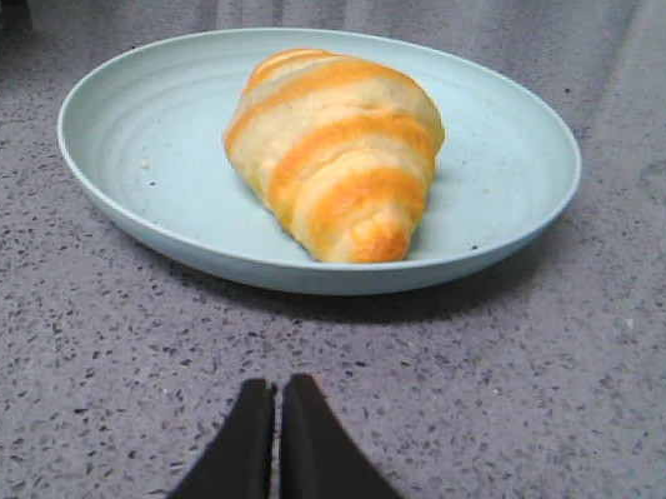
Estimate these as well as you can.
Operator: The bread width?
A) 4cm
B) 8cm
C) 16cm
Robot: B) 8cm
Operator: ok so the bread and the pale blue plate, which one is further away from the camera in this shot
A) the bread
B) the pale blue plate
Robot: B) the pale blue plate
